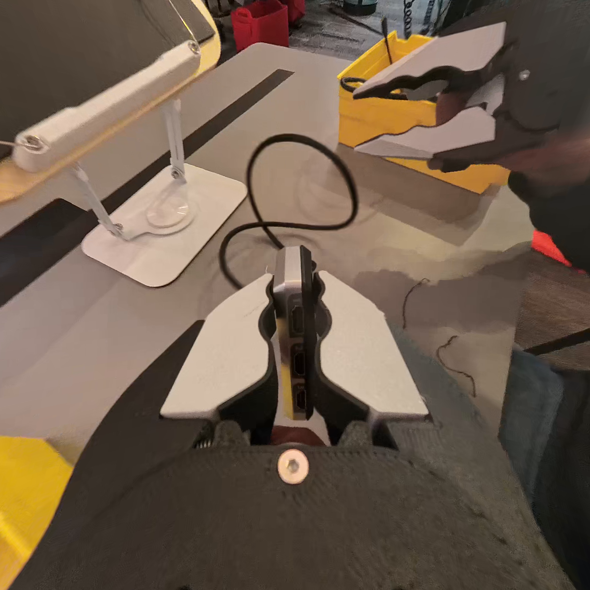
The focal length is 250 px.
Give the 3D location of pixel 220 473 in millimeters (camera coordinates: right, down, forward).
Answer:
(-14, 35, 48)

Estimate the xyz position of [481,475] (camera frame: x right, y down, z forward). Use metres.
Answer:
(0.039, 0.037, 0.051)

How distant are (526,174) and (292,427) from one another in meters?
0.340

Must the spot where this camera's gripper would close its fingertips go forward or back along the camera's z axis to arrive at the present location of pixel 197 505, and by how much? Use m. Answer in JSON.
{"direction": "back", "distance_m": 0.099}

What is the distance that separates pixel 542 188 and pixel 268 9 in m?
3.172

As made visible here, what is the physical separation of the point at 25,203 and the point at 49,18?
33.1 centimetres

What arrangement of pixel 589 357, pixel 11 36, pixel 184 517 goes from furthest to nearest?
pixel 589 357
pixel 11 36
pixel 184 517

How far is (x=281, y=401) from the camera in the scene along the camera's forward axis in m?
0.261

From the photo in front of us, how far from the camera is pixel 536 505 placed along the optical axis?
0.225 meters

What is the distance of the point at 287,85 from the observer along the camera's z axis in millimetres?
580

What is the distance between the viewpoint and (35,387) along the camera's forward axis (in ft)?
0.894

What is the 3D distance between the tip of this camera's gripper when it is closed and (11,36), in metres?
0.289

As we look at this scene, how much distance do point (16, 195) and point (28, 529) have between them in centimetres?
22.8

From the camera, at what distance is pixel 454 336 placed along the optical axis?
290 millimetres

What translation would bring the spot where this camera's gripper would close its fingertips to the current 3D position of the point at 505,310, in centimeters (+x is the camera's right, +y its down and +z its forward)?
(25.9, 2.9, 16.2)

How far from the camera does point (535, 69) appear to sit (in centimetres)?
16.4

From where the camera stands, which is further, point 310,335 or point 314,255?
point 314,255

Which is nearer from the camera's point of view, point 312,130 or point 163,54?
point 163,54

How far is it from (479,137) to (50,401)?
1.542 feet

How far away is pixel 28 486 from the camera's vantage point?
17.8 cm

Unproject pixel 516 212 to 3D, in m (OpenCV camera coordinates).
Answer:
(0.339, -0.126, 0.380)

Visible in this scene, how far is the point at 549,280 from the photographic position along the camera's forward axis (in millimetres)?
1124

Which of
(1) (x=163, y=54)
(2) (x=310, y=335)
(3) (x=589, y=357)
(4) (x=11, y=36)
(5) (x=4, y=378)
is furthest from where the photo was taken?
(3) (x=589, y=357)

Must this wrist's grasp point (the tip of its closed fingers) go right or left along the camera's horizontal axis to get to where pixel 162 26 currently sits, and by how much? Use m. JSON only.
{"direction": "left", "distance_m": 0.138}

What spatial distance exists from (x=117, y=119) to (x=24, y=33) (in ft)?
0.239

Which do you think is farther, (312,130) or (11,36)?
(312,130)

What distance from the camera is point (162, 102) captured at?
0.862 feet
